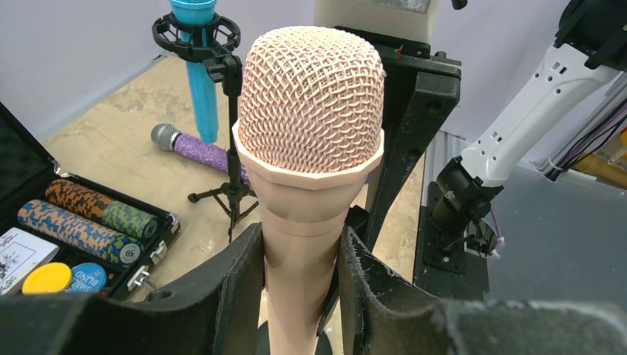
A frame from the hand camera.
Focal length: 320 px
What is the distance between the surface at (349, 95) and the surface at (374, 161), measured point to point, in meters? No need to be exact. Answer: 0.02 meters
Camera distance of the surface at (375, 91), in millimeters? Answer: 88 millimeters
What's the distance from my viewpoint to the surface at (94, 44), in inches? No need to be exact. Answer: 26 inches
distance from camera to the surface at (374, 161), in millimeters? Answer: 93 millimeters
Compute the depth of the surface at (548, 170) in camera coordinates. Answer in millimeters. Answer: 737 millimeters
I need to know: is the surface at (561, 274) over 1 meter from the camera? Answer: No
